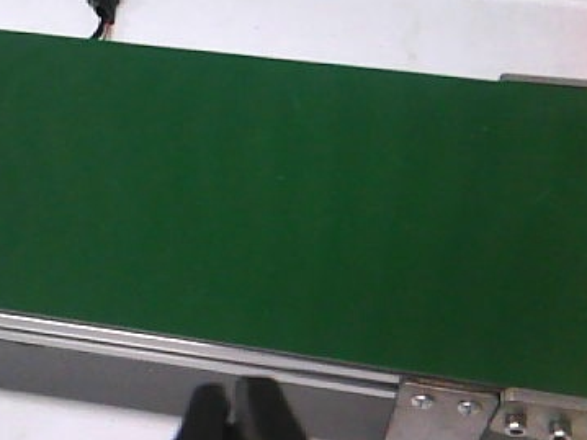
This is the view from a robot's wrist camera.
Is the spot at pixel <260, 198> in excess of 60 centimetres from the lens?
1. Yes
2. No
2

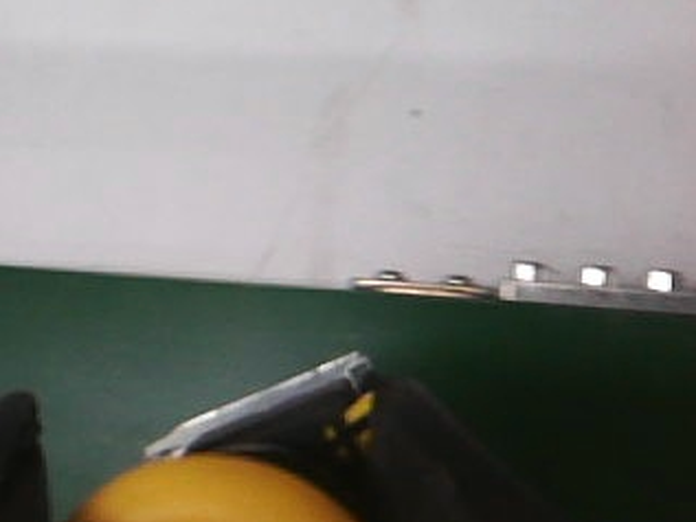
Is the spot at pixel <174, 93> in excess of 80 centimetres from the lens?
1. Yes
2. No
2

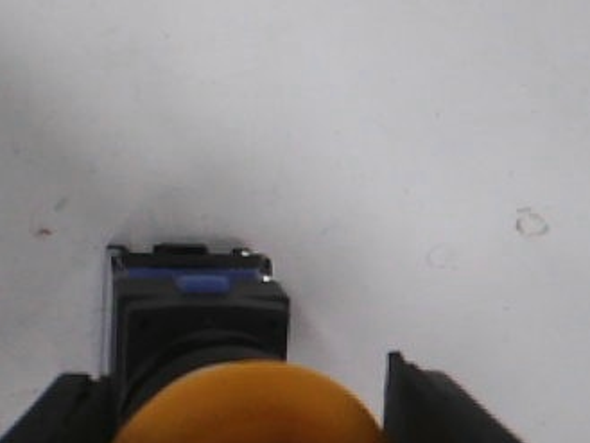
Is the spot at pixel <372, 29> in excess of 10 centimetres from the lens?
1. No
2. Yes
2

